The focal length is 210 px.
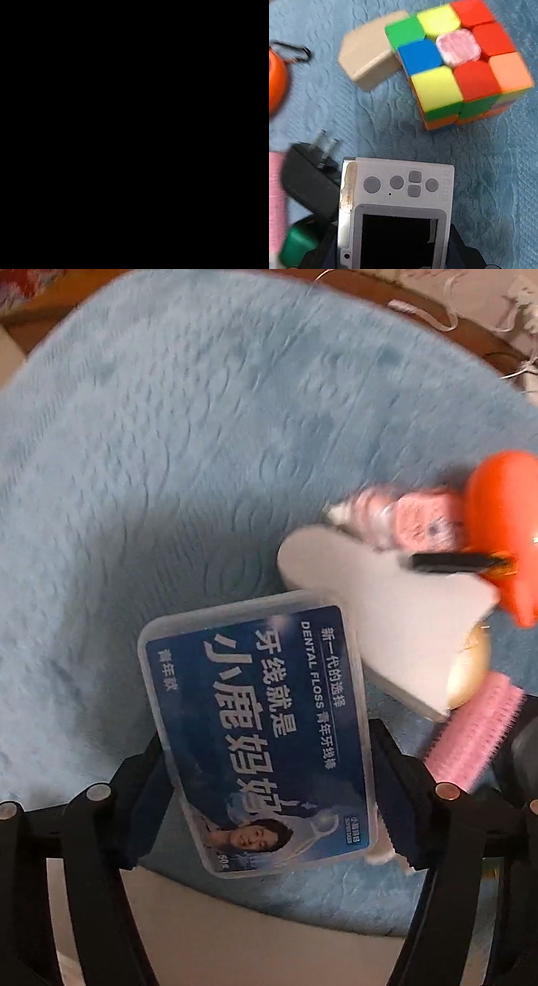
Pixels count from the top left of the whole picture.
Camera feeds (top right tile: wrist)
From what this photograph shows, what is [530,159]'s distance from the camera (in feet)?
0.41

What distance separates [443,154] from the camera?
136mm

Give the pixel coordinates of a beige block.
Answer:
(370, 51)

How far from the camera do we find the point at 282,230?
12.8 centimetres

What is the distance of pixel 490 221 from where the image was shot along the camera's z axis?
12.2cm

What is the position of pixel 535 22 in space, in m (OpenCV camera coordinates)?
(0.112, -0.102, 0.139)

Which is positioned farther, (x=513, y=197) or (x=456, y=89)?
(x=513, y=197)

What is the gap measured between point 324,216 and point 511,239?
12.3 centimetres

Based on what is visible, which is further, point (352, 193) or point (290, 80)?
point (290, 80)

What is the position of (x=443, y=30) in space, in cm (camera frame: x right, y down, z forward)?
(2.0, -5.2, 9.6)

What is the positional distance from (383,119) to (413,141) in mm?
27

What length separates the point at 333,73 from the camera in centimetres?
16.2

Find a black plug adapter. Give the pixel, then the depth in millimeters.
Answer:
(312,181), 119 millimeters

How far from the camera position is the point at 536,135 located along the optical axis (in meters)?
0.13

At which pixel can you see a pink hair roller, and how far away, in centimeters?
[270, 203], 12.8 centimeters

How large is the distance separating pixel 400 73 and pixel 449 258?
0.12 metres

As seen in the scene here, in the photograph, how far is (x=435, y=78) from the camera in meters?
0.09

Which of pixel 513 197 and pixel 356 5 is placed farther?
pixel 356 5

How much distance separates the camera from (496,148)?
0.427 feet

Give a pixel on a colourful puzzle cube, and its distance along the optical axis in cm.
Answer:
[459, 62], 9.2 cm

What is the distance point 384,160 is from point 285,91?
0.13 m
